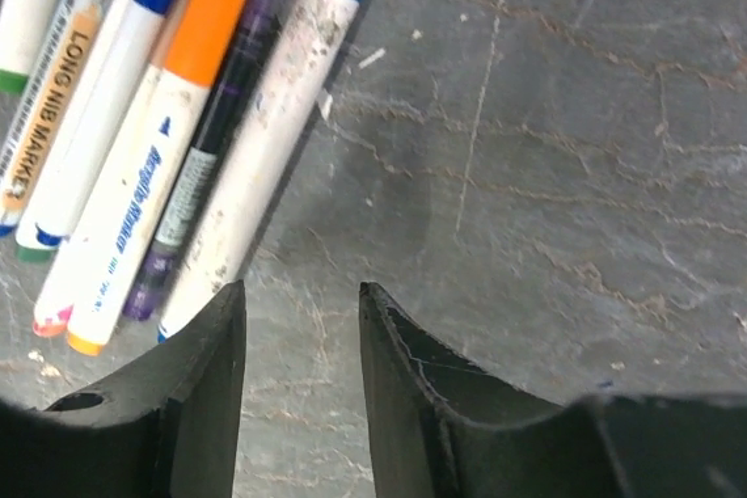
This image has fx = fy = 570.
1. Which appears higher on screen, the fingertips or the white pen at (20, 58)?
the white pen at (20, 58)
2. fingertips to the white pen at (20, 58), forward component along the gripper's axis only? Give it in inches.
~1.9 in
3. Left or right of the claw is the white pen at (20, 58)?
left
